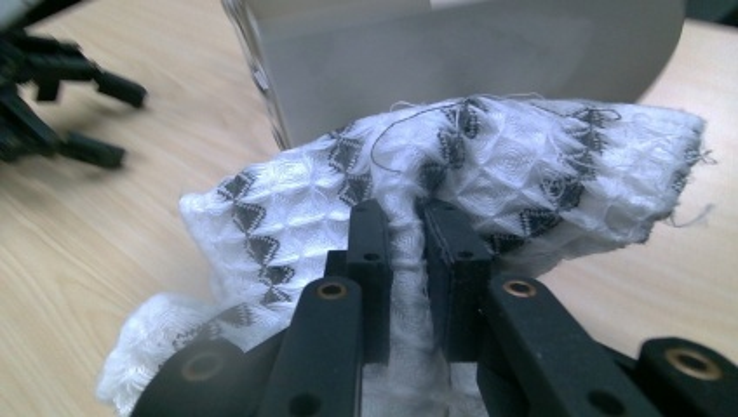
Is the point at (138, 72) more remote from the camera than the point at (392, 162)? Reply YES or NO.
YES.
